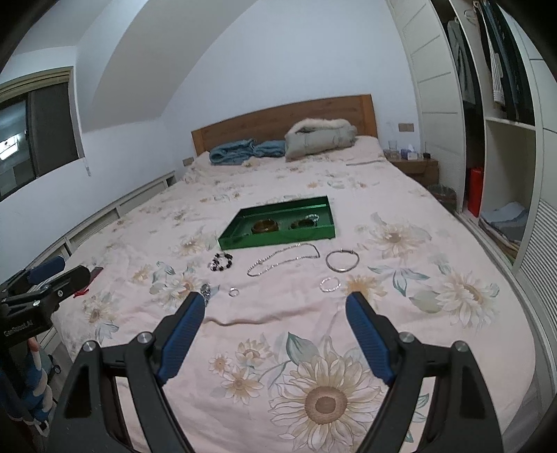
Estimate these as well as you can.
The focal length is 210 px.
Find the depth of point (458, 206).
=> 1117 millimeters
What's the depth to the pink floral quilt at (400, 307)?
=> 268 millimeters
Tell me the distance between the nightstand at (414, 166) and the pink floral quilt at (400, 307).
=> 1569 millimeters
